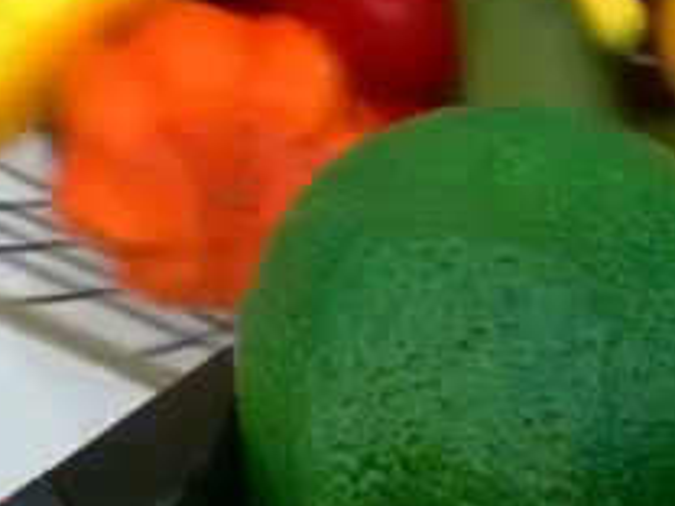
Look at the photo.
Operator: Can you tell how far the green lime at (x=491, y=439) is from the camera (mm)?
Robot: 78 mm
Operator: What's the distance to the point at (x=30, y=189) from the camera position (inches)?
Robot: 13.9 in
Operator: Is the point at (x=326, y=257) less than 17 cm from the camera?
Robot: Yes
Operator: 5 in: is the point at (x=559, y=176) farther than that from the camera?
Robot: No
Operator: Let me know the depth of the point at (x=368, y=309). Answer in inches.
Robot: 3.3 in
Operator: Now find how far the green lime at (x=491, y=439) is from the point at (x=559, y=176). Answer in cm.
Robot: 2.4 cm
